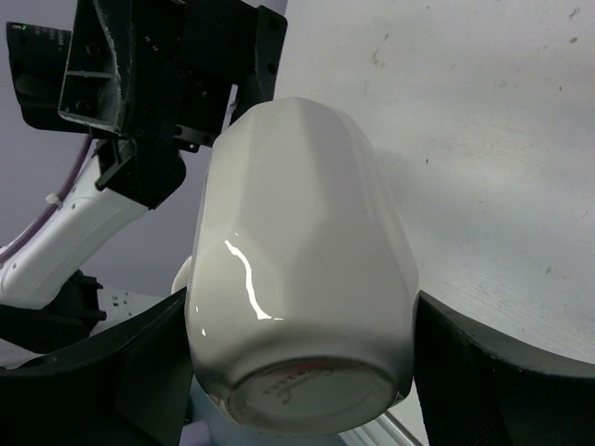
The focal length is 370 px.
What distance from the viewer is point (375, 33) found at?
1.848 feet

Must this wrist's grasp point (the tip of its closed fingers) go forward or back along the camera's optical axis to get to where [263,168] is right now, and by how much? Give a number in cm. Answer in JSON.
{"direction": "back", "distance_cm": 3.3}

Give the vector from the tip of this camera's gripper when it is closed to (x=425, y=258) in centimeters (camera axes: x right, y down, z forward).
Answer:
(15.9, 2.1, 33.0)

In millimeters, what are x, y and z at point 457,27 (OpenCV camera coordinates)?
(194, -255, 458)

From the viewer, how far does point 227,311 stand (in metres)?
0.09

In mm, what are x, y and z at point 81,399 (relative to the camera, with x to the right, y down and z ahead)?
(-39, 30, 63)

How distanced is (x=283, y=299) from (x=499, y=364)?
4.6 cm

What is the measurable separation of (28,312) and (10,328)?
31 mm

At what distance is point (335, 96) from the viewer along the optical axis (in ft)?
2.06

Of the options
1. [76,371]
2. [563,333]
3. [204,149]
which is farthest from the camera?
[204,149]

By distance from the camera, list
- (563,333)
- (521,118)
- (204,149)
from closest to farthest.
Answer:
(563,333) < (521,118) < (204,149)

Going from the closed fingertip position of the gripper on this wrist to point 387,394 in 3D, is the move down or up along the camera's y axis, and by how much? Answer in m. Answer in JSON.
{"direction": "down", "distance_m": 0.027}

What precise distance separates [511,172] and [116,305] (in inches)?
20.59

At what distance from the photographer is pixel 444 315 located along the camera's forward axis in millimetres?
100

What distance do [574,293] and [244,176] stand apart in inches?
14.73

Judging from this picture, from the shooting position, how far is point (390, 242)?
0.11m

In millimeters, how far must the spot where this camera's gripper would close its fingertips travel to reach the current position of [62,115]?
155

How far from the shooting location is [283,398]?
96 millimetres

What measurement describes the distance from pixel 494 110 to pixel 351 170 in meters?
0.38

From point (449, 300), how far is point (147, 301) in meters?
0.43

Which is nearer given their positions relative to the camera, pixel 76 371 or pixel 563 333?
pixel 76 371

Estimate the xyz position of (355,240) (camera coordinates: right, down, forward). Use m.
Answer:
(0.014, 0.003, 0.100)

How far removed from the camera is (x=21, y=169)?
0.65 m

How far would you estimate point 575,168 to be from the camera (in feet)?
1.17

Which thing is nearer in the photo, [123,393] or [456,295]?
[123,393]

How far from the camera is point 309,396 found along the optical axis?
9.6cm

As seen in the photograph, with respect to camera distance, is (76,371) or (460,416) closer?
(76,371)
